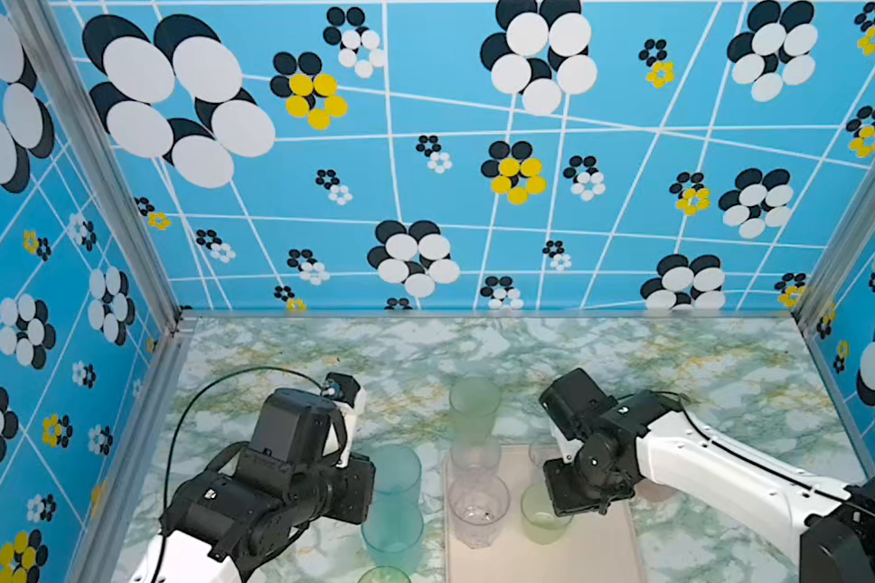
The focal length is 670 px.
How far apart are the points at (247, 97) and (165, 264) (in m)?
0.37
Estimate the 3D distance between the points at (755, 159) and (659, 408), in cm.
57.6
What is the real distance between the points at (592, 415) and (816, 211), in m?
0.66
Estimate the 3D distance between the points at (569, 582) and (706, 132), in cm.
69.1
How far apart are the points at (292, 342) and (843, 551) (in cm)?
93.3
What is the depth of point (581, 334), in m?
1.20
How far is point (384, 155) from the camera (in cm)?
102.9
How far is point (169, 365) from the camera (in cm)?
118.7
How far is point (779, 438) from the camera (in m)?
1.05
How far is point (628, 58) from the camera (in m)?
0.92
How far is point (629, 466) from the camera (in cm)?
65.7
